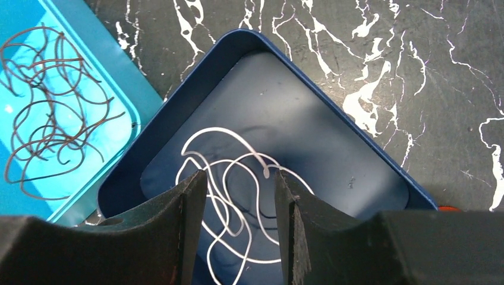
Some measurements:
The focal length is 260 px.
Toward which side edge of the image should the teal bin at pixel (x=65, y=15) be moved to line up with the gripper? Answer: Right.
Is the navy tray at pixel (x=245, y=93) more than 30 mm from where the gripper's forward line would pass? Answer: Nope.
From the navy tray at pixel (x=245, y=93), which vertical direction in the image leads to the teal bin at pixel (x=65, y=15)? Say up or down. Answer: Up.
